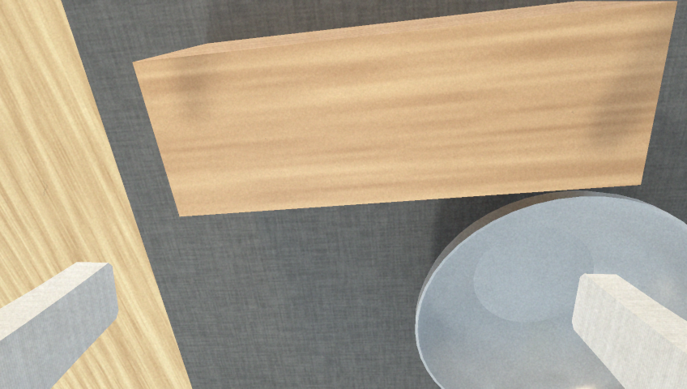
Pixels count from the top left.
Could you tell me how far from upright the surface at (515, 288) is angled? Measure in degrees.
90
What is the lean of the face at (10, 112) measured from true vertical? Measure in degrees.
90
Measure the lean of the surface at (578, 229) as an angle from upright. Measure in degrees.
60
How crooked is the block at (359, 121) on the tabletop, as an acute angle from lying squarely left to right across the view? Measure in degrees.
6
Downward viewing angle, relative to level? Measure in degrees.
65
